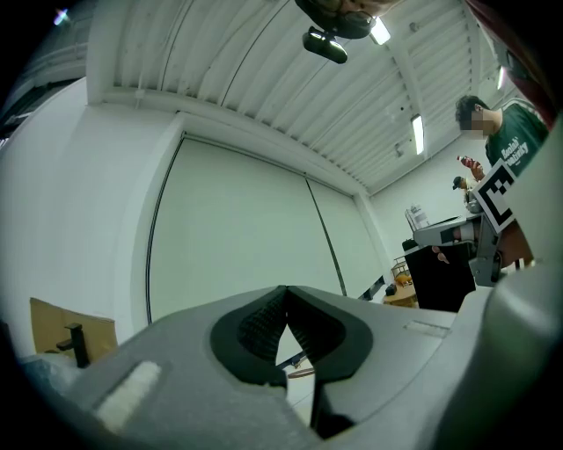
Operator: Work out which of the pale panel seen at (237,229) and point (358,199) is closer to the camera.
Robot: the pale panel seen at (237,229)
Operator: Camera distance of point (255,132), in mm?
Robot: 1349 mm
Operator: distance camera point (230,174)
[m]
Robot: 1.163 m
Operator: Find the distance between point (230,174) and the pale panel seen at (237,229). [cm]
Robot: 56.4 cm
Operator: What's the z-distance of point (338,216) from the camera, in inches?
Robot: 81.2 in
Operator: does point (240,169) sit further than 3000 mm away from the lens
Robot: no
